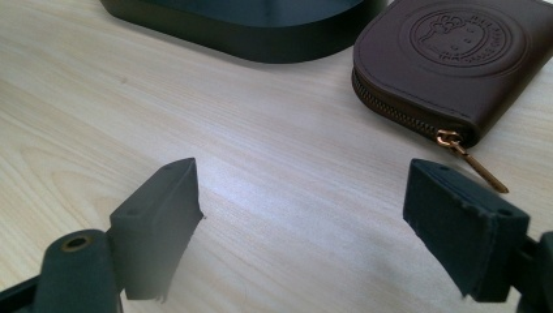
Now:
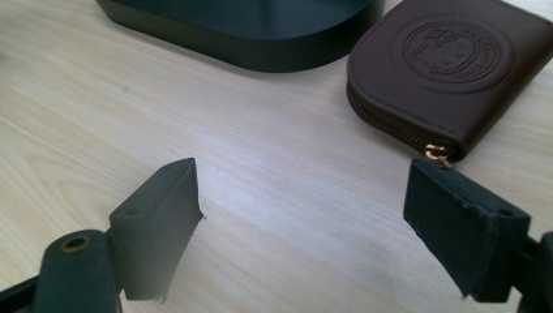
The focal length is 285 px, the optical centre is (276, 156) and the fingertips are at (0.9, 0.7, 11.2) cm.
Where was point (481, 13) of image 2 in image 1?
[489, 0]
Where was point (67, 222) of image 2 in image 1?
[59, 214]
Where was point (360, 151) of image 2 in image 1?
[367, 140]
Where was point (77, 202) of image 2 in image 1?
[71, 193]
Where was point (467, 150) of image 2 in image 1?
[480, 135]
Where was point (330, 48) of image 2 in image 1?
[334, 39]
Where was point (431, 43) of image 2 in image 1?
[439, 30]
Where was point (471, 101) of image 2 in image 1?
[484, 84]
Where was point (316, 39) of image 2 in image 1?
[320, 28]
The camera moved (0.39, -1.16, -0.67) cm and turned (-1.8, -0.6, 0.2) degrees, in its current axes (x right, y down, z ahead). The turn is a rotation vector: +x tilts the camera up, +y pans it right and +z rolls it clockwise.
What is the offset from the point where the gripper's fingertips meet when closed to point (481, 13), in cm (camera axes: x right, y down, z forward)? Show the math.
Match in image 1: (489, 0)
Lens distortion: small
Corrected for the turn = (489, 0) rotated by (1.8, 0.6, -0.2) degrees = (497, -14)
Shift in y = -14 - 13 = -27 px
Pixels from centre = -14 - 156 = -170 px
Depth = (focal length * move down - pixels from centre * move ahead) / shift = (285 * (-1.16) - (-170) * (-0.67)) / (-27) = (-330.6 - 113.9) / (-27) = -444.5 / (-27) = 16.5 cm
Right of the camera ≈ 12.0 cm
Down from the camera ≈ -8.4 cm
Offset = (right, down, depth) - fingertips = (12.0, -8.4, 16.5) - (0.9, 0.7, 11.2) = (11.1, -9.1, 5.3) cm
Would the fingertips close on that exact spot? no
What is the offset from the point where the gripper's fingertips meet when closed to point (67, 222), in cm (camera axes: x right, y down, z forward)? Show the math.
Match in image 1: (59, 214)
Lens distortion: small
Corrected for the turn = (59, 214) rotated by (1.8, 0.6, -0.2) degrees = (65, 205)
Shift in y = 205 - 222 = -17 px
Pixels from centre = 205 - 156 = 49 px
Depth = (focal length * move down - pixels from centre * move ahead) / shift = (285 * (-1.16) - 49 * (-0.67)) / (-17) = (-330.6 - (-32.83)) / (-17) = -297.77 / (-17) = 17.5 cm
Right of the camera ≈ -13.0 cm
Down from the camera ≈ 4.1 cm
Offset = (right, down, depth) - fingertips = (-13.0, 4.1, 17.5) - (0.9, 0.7, 11.2) = (-13.9, 3.4, 6.3) cm
Would the fingertips close on that exact spot? no
